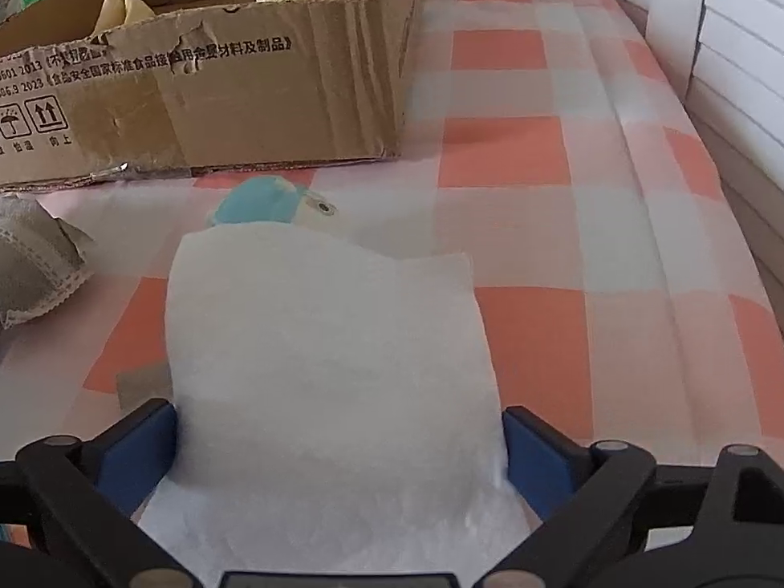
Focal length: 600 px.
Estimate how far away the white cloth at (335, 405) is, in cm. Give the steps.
Real size: about 7.1 cm
Endpoints: (178, 406), (499, 405)
Size in pixels = sqrt((499 - 178)^2 + (406 - 405)^2) = 321 px
Depth = focal length * real size / size in pixels = 600 * 7.1 / 321 = 13.3 cm
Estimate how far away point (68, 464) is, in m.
0.08
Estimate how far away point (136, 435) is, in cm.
10.6
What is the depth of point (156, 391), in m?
0.17
